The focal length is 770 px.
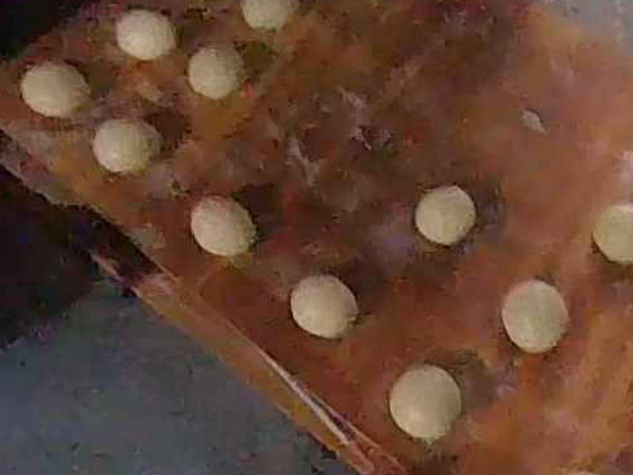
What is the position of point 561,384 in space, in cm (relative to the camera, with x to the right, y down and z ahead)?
(16.5, 9.9, 50.7)

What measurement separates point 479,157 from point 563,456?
24.9 centimetres

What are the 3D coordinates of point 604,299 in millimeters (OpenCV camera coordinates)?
(208, 45, 545)

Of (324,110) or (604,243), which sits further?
(324,110)

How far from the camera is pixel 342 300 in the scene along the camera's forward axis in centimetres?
54.2

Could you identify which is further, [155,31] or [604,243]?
[155,31]

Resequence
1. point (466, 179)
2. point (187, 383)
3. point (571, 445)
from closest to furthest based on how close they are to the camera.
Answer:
point (571, 445), point (187, 383), point (466, 179)

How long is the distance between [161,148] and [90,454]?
241mm

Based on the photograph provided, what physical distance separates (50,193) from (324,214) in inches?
8.36

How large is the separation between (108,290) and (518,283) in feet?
0.989

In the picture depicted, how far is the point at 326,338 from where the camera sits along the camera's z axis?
0.534 m

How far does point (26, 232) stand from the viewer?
59.1 cm

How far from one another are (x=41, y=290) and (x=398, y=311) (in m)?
0.263

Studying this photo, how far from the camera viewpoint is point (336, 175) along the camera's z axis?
60.8 centimetres

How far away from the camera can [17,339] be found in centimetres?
56.1

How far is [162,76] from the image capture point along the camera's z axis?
2.161 ft

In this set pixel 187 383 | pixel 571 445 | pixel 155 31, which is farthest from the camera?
pixel 155 31

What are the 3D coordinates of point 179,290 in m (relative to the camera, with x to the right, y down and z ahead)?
(-0.100, 0.039, 0.571)

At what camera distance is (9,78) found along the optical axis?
0.644 m

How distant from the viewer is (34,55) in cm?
65.7

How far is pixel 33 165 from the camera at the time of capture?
61.3 centimetres

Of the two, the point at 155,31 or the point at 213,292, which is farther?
the point at 155,31

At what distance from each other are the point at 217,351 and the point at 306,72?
0.861 ft
